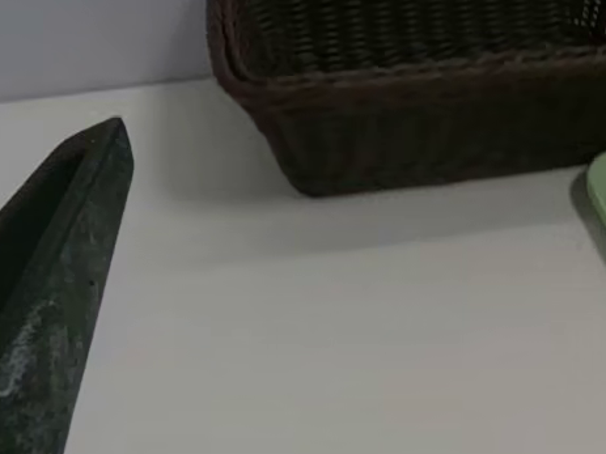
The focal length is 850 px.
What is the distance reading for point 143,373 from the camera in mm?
420

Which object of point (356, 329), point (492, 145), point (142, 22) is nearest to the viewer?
point (356, 329)

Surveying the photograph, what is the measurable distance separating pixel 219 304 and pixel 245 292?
0.01m

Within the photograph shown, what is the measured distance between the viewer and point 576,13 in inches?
22.99

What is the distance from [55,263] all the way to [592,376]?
1.122ft

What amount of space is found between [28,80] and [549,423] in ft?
1.45

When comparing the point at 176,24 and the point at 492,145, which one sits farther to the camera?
the point at 176,24

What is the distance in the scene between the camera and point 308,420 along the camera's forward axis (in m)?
0.39

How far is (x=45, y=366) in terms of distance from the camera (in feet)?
0.30

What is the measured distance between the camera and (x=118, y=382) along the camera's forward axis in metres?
0.42

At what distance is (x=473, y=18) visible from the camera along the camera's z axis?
0.58m

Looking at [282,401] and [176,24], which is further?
[176,24]

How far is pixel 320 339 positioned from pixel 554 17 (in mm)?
314

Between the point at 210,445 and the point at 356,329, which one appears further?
the point at 356,329

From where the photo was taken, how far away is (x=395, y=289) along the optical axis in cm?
44.4

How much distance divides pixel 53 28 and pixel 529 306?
0.38 meters

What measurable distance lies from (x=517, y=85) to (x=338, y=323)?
0.15 m

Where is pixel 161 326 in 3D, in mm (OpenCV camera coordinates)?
(-71, 50, 443)

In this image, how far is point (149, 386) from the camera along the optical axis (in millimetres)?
414

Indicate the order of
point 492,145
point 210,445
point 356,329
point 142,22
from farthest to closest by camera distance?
point 142,22
point 492,145
point 356,329
point 210,445

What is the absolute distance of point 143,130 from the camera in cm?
58.4

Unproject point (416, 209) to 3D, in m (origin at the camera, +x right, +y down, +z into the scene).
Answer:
(0.067, -0.010, 0.489)

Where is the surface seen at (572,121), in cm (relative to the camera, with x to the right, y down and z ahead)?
(15.2, -5.9, 46.0)
